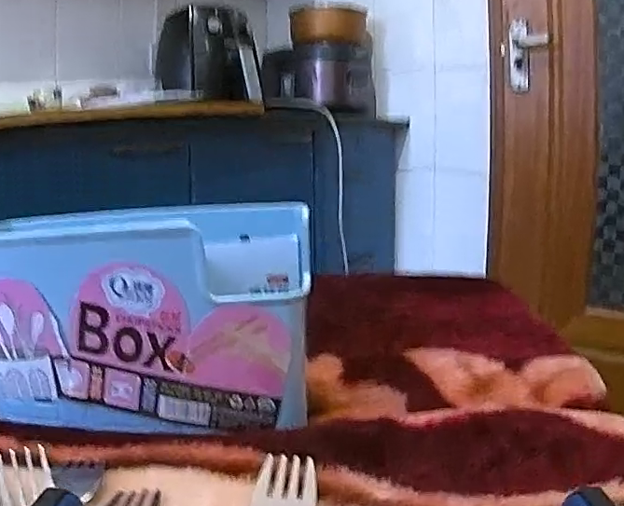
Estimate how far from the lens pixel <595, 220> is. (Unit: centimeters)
Depth: 130 cm.

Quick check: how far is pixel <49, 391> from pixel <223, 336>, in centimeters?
They're about 10 cm apart.

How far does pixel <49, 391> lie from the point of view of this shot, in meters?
It's roughly 0.28 m from the lens.

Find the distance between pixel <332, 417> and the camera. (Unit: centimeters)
Roughly 32 cm.

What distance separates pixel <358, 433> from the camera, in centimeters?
26 cm.

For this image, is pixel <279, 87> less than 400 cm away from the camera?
yes

